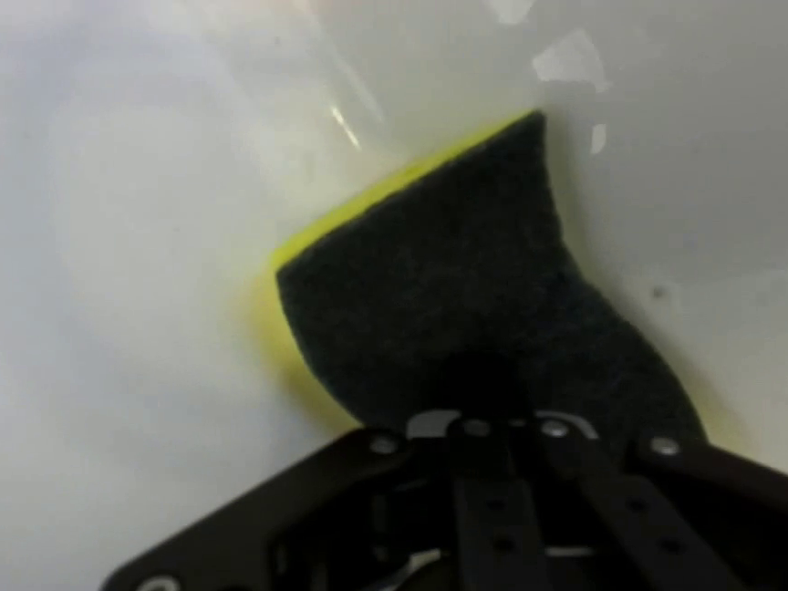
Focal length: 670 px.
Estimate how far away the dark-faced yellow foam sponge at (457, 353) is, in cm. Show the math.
Physical span ≈ 6.9 cm
Endpoints: (349, 410), (590, 285)
Span in pixels = √((590 - 349)² + (410 - 285)²) = 271 px
Depth = focal length × physical span / span in pixels = 670 × 6.9 / 271 = 17.1 cm
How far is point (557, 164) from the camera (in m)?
0.16
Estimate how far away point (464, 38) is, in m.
0.15
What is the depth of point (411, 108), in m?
0.17
